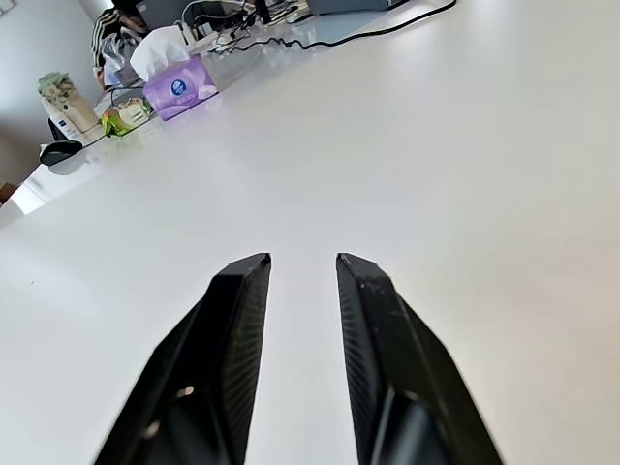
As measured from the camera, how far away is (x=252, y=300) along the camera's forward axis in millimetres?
72

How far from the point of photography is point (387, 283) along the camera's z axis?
7.2 centimetres

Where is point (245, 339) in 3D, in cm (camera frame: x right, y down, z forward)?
(-1.5, 2.1, 6.6)

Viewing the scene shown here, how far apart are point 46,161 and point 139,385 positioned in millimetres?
894

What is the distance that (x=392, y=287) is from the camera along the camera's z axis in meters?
0.072

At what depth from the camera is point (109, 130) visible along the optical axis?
0.632m

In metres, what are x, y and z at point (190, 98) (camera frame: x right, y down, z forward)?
(-0.217, -0.268, 0.526)

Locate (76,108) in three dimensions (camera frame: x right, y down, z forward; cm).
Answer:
(-58.8, -34.8, 72.9)

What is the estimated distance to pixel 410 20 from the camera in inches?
15.50

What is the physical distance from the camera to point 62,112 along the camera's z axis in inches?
28.64

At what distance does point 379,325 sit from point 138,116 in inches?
28.45

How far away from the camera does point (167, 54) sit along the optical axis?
508 mm

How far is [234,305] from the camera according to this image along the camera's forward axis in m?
0.066

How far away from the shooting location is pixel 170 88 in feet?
1.717
